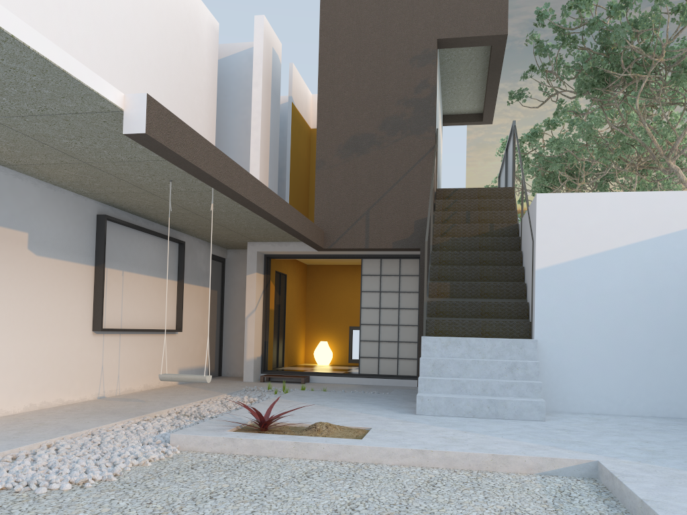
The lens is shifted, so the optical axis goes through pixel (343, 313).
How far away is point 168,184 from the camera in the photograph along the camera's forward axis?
5676 millimetres

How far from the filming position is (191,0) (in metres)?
8.68

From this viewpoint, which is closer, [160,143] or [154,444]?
[160,143]

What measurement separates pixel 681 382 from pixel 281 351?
662 cm

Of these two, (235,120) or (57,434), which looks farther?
(235,120)

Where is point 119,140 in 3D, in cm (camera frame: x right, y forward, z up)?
(-165, 436, 127)

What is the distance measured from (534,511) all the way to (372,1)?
8.05 metres

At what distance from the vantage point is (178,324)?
835cm

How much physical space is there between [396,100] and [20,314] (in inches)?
229

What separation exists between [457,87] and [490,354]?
21.1ft

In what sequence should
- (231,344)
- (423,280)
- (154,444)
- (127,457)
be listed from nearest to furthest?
(127,457), (154,444), (423,280), (231,344)

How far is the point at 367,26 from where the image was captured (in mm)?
8732

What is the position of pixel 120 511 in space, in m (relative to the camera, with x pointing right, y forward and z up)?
(-1.05, 2.79, -0.93)

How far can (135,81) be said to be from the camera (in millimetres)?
7224

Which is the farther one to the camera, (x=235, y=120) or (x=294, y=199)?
(x=294, y=199)

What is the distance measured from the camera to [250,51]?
10267 millimetres

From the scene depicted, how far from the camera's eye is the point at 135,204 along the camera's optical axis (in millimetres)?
6620

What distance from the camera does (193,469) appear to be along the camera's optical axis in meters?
3.67

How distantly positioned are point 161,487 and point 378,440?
1.55 meters

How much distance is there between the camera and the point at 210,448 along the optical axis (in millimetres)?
4175

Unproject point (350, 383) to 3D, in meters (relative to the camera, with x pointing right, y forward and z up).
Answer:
(0.11, 9.28, -1.09)

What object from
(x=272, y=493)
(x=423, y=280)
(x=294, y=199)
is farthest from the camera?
(x=294, y=199)

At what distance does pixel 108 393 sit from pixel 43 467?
345 centimetres
